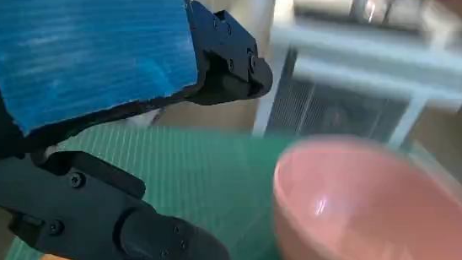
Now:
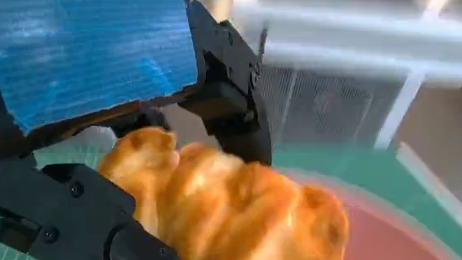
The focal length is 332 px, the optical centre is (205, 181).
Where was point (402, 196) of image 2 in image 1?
hidden
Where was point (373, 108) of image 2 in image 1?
[380, 125]
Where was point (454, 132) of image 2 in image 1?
[449, 154]
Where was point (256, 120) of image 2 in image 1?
moved
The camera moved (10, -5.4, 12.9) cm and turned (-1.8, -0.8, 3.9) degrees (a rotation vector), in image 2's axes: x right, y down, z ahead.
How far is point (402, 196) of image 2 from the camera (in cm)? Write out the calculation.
In image 1: hidden, so can't triangulate
Depth by eye ≈ 38.1 cm
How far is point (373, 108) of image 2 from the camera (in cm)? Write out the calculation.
In image 1: (380, 125)
Lens distortion: small
With the camera's turn undone = (380, 125) rotated by (1.8, 0.8, -3.9) degrees = (382, 102)
Parallax in x = 382 - 373 = 9 px, too small to triangulate
Depth by eye ≈ 112.0 cm
